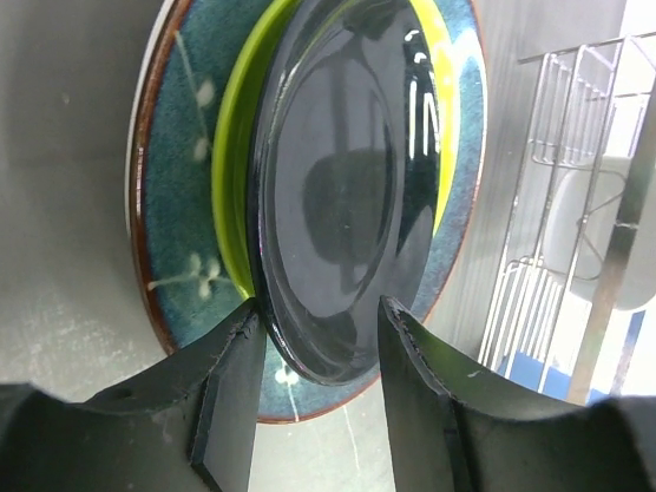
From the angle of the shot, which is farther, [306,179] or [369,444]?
[369,444]

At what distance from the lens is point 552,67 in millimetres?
418

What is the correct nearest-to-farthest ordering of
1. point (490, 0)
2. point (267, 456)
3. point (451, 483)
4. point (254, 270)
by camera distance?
point (451, 483) → point (254, 270) → point (267, 456) → point (490, 0)

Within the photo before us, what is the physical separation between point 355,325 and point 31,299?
0.395 feet

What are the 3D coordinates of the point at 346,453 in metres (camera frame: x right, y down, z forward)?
(0.013, 0.144, 0.318)

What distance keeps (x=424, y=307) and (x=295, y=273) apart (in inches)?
4.80

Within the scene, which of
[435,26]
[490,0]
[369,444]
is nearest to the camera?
[435,26]

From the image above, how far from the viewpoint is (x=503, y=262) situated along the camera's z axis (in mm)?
419

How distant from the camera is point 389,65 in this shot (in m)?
0.185

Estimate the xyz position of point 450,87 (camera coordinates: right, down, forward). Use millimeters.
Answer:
(60, -78, 229)

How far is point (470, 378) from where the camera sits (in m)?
0.083

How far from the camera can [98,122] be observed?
0.142m

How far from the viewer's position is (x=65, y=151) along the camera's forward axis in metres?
0.137

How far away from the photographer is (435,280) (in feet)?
0.888

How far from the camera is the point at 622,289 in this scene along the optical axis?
1.014 ft

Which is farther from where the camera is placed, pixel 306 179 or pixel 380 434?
pixel 380 434

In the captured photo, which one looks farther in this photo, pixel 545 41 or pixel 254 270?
pixel 545 41

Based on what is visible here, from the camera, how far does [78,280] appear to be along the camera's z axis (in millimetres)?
150

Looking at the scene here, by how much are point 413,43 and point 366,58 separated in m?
0.027

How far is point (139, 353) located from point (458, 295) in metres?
0.288

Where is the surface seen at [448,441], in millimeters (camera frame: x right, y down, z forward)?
(17, 28, 65)

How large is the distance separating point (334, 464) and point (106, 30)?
28.4 cm

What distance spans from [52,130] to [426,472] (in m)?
0.134
